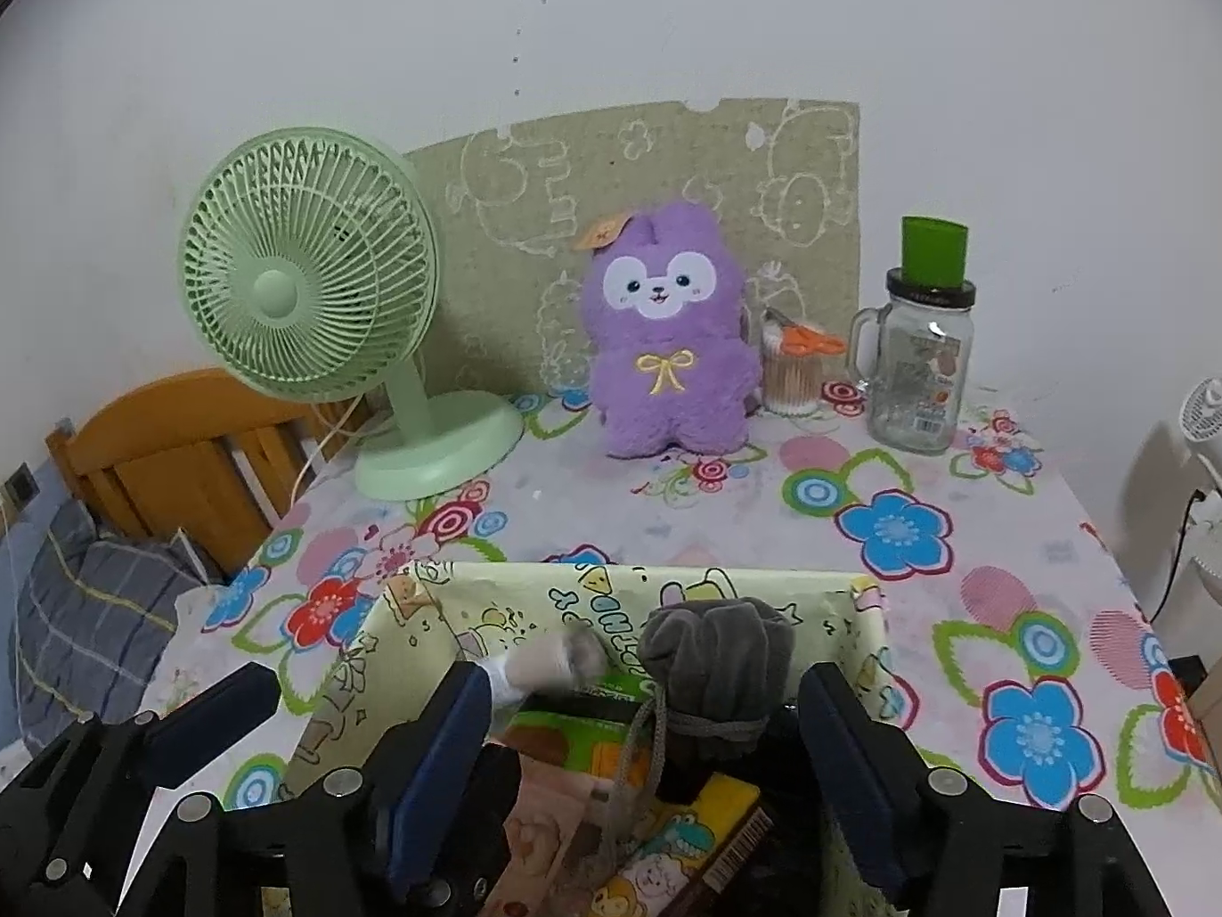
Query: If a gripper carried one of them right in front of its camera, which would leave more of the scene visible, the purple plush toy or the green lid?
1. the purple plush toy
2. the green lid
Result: 2.
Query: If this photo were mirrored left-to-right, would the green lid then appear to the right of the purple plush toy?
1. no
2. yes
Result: 1.
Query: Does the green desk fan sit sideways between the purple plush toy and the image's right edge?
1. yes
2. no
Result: 2.
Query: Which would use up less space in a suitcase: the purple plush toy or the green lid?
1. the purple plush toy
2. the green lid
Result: 2.
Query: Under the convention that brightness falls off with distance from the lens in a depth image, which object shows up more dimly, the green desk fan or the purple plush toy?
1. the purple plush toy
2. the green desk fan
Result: 1.
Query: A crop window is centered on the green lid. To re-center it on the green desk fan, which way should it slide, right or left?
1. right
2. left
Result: 2.
